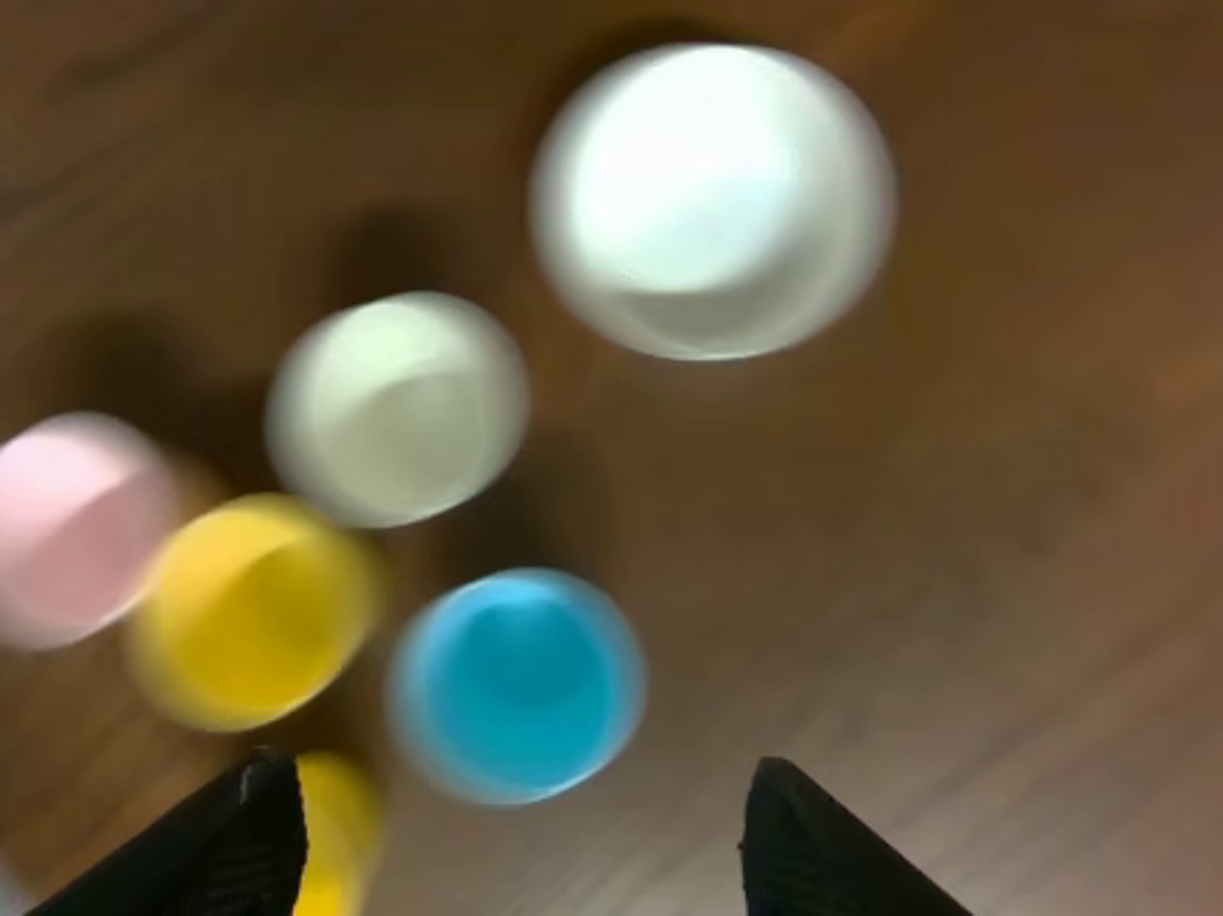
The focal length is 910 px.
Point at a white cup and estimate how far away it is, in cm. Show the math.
Pixel: (397, 392)
Opposite edges: (362, 305), (432, 514)
Apparent span = sqrt((432 - 362)**2 + (514 - 305)**2) = 220 px
Real span ~ 7.7 cm
Distance from the camera = focal length * real span / apparent span = 910 * 7.7 / 220 = 31.9 cm
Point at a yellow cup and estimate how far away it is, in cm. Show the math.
Pixel: (255, 615)
Opposite edges: (159, 559), (334, 675)
Apparent span = sqrt((334 - 159)**2 + (675 - 559)**2) = 210 px
Real span ~ 7.5 cm
Distance from the camera = focal length * real span / apparent span = 910 * 7.5 / 210 = 32.5 cm
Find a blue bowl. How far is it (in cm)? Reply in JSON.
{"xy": [515, 682], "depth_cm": 38.4}
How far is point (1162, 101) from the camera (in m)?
0.366
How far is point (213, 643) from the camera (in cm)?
33.8
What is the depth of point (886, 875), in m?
0.068
